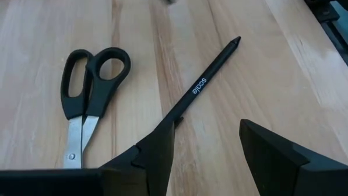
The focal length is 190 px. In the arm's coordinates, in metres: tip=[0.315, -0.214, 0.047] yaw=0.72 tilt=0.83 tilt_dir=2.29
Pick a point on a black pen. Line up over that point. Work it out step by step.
Black pen: pixel (201, 85)
Going straight down, the gripper lands at: (200, 145)
Error right in the image ≈ 0.002 m
Error up in the image ≈ 0.054 m
Image right, in the arm's axes = (cos(yaw), sin(yaw)) = (cos(0.72), sin(0.72)) = (0.752, 0.659)
Image up, in the arm's axes = (-sin(yaw), cos(yaw)) = (-0.659, 0.752)
Move = error right × image right + error up × image up = 0.002 × (0.752, 0.659) + 0.054 × (-0.659, 0.752) = (-0.034, 0.042) m
New position = tip + move = (0.315, -0.214) + (-0.034, 0.042) = (0.281, -0.172) m
Distance to move = √((-0.034)² + 0.042²) = 0.054 m
Lined up before moving (within 0.02 m)? 0.054 ≥ 0.02, so no
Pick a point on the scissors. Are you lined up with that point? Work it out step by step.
Scissors: pixel (84, 100)
Going straight down, the gripper lands at: (200, 145)
Error right in the image ≈ -0.107 m
Error up in the image ≈ 0.042 m
Image right, in the arm's axes = (cos(yaw), sin(yaw)) = (cos(0.72), sin(0.72)) = (0.752, 0.659)
Image up, in the arm's axes = (-sin(yaw), cos(yaw)) = (-0.659, 0.752)
Move = error right × image right + error up × image up = -0.107 × (0.752, 0.659) + 0.042 × (-0.659, 0.752) = (-0.108, -0.039) m
New position = tip + move = (0.315, -0.214) + (-0.108, -0.039) = (0.207, -0.253) m
Distance to move = √((-0.108)² + (-0.039)²) = 0.115 m
Lined up (within 0.02 m)? 0.115 ≥ 0.02, so no
